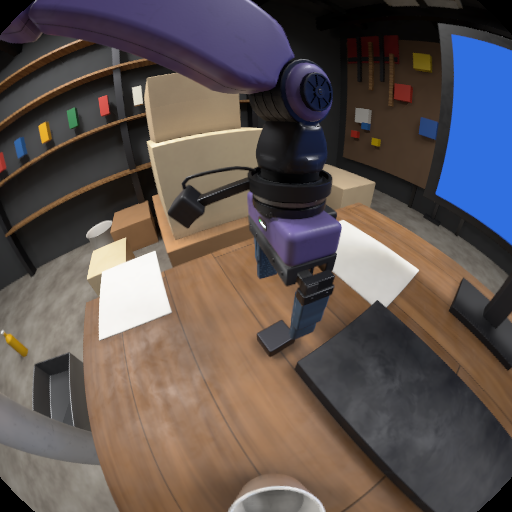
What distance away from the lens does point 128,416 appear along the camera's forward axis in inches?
8.09

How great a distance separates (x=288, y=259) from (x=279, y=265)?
2.0 centimetres

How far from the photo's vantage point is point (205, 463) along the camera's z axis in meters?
0.166

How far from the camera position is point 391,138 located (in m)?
2.291

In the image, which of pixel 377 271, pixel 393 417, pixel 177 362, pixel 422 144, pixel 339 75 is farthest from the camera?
pixel 339 75

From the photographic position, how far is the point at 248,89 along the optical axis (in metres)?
0.093

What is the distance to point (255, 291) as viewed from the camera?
415 mm

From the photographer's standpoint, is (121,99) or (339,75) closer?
(121,99)

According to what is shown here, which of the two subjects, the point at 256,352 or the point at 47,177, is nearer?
the point at 256,352

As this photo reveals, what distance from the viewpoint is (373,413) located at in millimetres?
182

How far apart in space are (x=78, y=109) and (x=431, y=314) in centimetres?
304.1

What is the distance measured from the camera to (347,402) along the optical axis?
0.666 ft

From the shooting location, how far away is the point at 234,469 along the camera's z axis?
0.161m

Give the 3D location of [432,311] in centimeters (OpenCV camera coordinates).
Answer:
(39.9, 12.5, 32.7)

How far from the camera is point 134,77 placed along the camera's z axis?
134.6cm

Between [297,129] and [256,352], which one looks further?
[256,352]

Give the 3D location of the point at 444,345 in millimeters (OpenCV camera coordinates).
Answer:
(383, 182, 258)

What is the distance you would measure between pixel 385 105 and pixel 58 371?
478.1 cm

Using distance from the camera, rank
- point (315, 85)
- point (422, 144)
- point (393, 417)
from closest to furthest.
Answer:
point (315, 85)
point (393, 417)
point (422, 144)

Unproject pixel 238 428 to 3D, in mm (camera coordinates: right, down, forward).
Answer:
(-24, 240, 212)

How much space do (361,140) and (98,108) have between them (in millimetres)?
3849

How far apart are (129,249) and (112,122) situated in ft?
4.511

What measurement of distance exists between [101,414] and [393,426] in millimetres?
445
